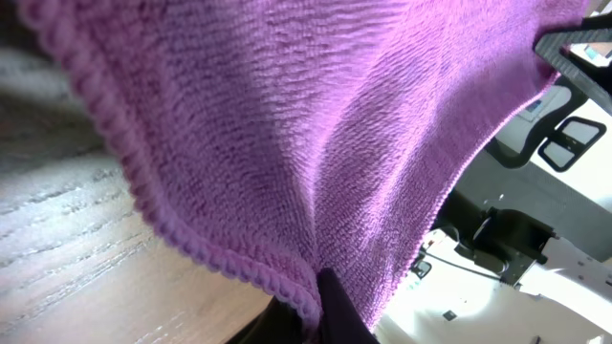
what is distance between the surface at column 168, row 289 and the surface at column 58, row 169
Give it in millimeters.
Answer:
81 millimetres
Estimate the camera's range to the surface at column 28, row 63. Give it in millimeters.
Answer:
46 millimetres
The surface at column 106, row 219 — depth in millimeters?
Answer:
76 millimetres
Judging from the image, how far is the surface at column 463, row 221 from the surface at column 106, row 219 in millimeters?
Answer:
438 millimetres
